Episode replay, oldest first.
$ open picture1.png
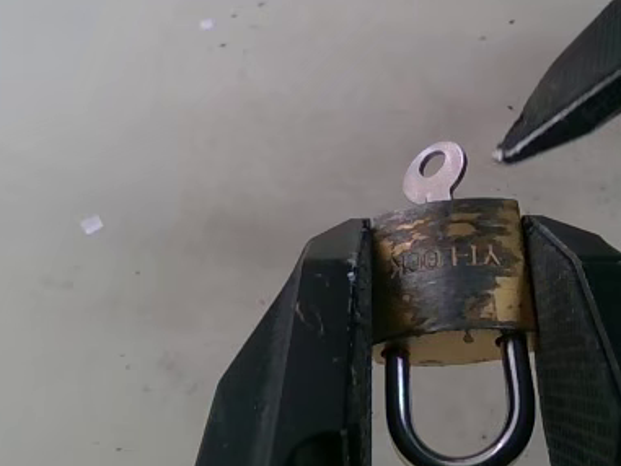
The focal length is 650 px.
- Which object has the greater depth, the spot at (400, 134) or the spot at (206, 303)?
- The spot at (400, 134)
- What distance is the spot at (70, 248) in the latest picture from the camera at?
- Around 16.9cm
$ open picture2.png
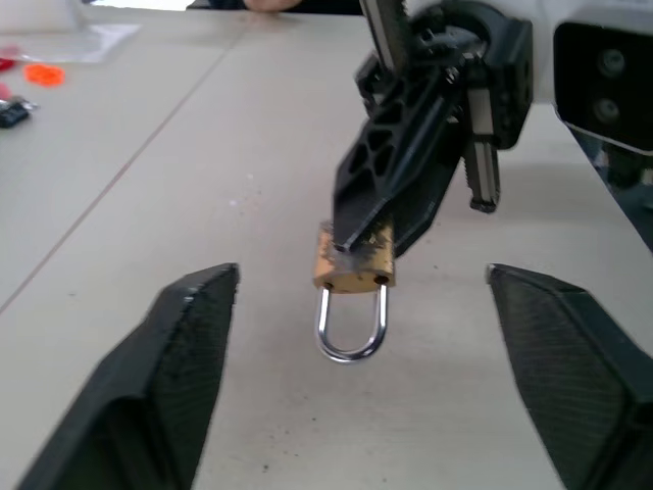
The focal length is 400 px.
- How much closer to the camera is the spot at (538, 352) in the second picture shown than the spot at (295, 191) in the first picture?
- 9.6cm
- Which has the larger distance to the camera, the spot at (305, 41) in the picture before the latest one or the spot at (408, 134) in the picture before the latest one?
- The spot at (305, 41) in the picture before the latest one
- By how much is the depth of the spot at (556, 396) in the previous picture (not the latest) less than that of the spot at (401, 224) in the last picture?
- 4.3cm
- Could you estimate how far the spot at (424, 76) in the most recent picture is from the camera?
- Around 12.9cm
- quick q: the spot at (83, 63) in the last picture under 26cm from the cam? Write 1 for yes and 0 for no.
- 0
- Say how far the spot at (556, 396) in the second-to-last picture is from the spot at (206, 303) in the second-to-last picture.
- Around 9.5cm
